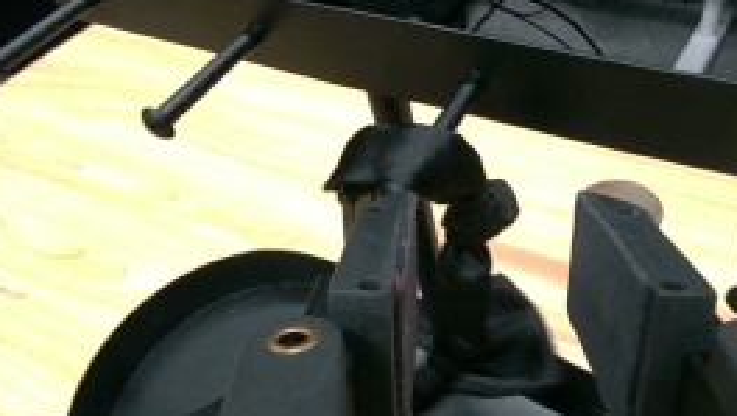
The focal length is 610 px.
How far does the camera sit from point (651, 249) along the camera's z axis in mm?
80

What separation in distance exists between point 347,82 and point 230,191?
0.882ft

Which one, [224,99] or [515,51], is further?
[224,99]

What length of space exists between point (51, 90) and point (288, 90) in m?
0.225

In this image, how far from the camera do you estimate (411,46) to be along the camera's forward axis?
14.7 centimetres

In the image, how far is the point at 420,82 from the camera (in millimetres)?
154

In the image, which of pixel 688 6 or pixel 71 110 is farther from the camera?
pixel 688 6

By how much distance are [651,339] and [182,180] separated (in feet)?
1.336

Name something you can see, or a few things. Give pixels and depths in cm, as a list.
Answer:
- black strap [439, 177]: 12.8 cm
- hook rack [484, 85]: 14.3 cm

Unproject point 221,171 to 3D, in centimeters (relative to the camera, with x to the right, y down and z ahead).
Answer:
(-10.0, -2.5, 44.1)

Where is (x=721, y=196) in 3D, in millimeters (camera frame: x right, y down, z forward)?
(204, -7, 327)

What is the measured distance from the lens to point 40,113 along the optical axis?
548 millimetres

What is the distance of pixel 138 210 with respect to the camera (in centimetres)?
43.0

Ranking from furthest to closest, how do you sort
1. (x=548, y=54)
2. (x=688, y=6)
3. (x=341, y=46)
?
(x=688, y=6)
(x=341, y=46)
(x=548, y=54)

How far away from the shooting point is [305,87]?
0.493 metres

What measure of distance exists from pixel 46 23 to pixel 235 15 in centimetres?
6.3

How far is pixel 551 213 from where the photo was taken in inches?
13.67

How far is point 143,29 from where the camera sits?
0.673 feet
